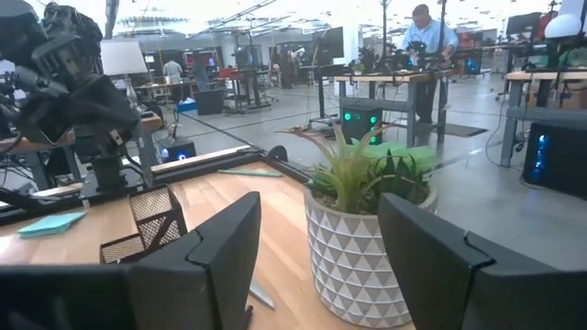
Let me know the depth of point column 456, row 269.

~6.3 cm

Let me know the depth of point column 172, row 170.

~76.3 cm

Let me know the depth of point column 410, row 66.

~300.7 cm

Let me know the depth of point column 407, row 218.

~8.2 cm

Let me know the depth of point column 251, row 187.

~65.0 cm

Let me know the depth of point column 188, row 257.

~6.1 cm

